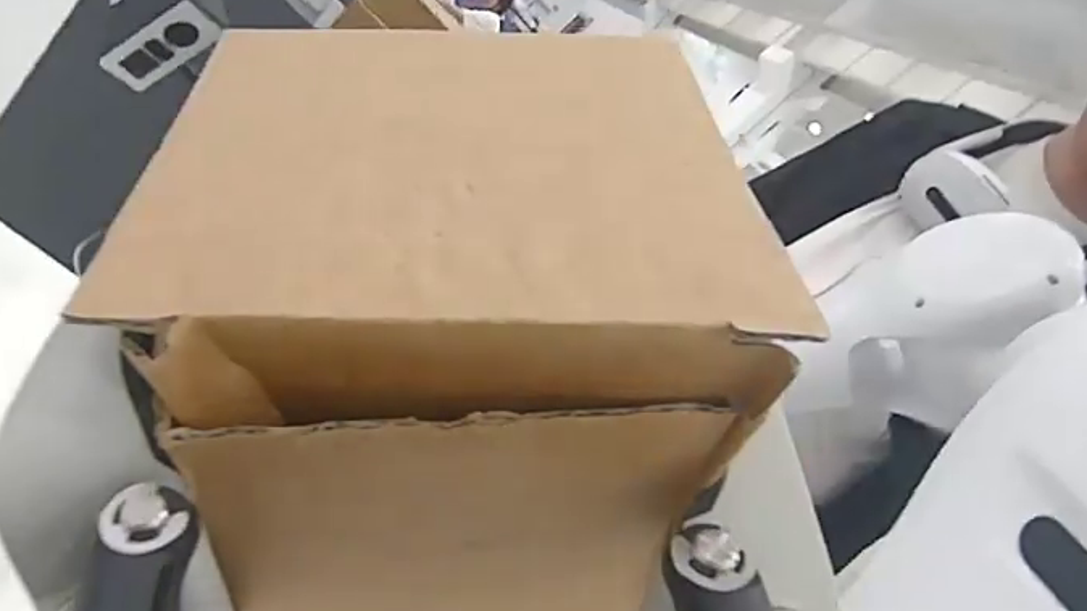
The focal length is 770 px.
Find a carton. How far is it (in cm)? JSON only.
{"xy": [447, 208], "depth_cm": 9.6}
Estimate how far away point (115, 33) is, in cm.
113.7
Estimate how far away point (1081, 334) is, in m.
0.356
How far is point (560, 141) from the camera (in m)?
0.108
